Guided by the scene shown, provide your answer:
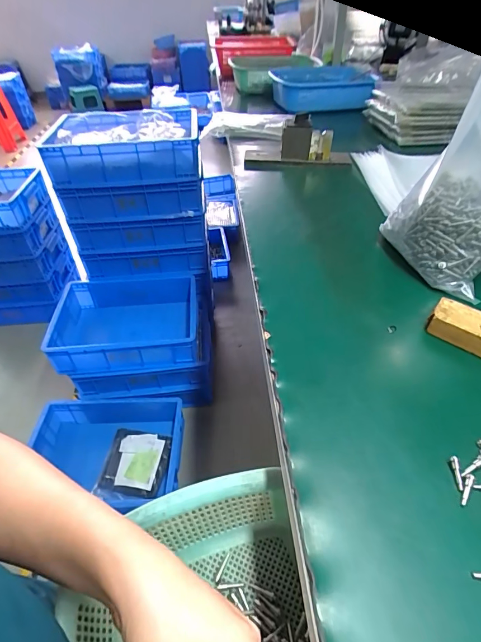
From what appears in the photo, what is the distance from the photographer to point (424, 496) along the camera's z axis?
263mm

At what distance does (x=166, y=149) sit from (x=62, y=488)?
880mm

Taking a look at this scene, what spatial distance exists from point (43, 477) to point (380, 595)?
236mm

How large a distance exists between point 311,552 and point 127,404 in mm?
932

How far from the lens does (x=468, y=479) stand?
0.267m

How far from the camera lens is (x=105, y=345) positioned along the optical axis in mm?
967

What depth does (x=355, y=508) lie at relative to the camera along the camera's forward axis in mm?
255

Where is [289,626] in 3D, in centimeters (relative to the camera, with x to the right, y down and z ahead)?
(4.2, 25.8, 31.0)

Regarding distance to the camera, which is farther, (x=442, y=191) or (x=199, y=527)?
(x=442, y=191)

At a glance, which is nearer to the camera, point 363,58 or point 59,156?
point 59,156

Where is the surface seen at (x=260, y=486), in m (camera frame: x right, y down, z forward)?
(0.018, 0.147, 0.325)

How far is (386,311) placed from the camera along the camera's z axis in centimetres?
41.2

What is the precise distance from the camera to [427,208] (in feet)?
1.331

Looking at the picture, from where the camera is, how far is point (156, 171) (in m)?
0.977

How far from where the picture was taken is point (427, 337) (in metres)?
0.384

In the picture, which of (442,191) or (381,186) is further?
(381,186)

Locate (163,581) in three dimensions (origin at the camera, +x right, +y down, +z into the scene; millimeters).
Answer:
(-43, 145, 203)

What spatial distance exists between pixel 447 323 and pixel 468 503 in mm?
171

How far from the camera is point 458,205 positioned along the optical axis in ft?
1.290

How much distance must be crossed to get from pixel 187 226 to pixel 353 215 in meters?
0.625

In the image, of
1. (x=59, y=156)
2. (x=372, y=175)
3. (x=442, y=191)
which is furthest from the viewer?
(x=59, y=156)

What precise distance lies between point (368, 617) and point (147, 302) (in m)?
1.119

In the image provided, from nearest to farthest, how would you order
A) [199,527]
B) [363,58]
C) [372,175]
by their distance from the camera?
1. [199,527]
2. [372,175]
3. [363,58]
